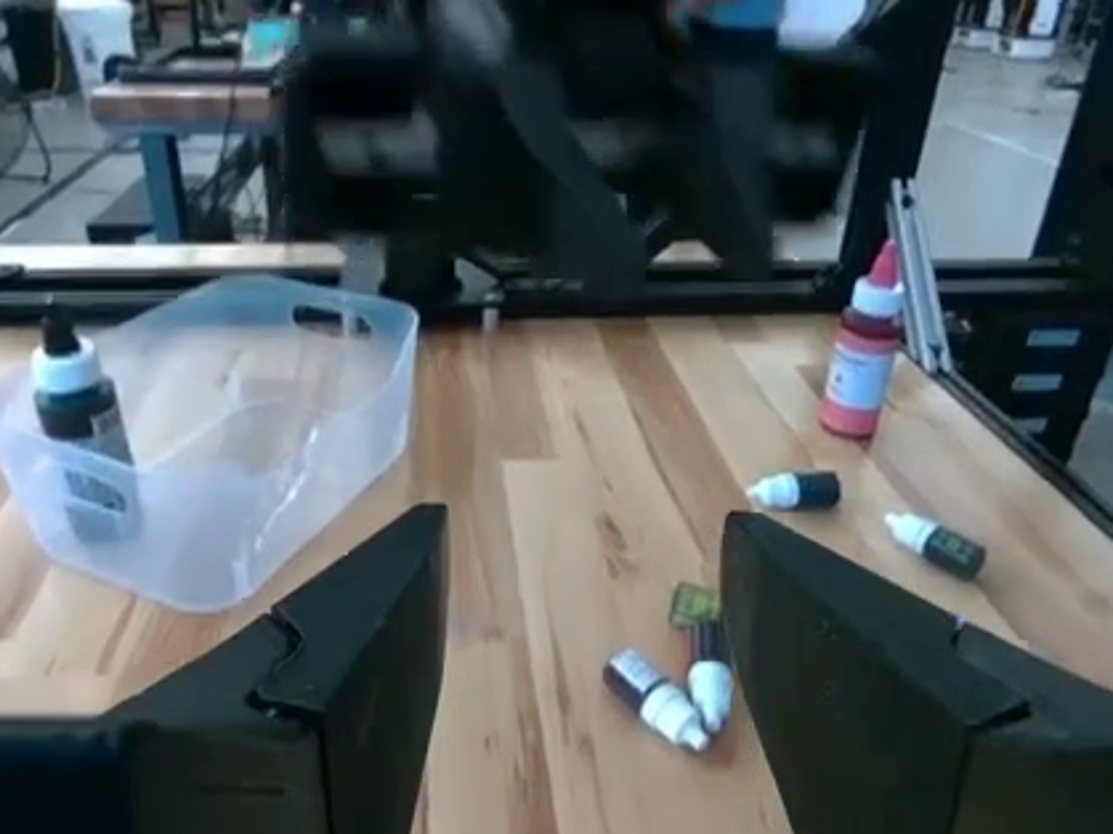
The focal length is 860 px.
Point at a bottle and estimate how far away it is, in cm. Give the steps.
Position in the image: (869, 330)
Opposite edges: (842, 433), (893, 246)
Apparent size = √((893 − 842)² + (433 − 246)²) = 194 px
Real size ≈ 11.9 cm
Depth = focal length × real size / apparent size = 860 × 11.9 / 194 = 52.8 cm
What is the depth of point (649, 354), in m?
0.65
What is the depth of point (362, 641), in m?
0.07
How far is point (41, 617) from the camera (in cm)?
38.5
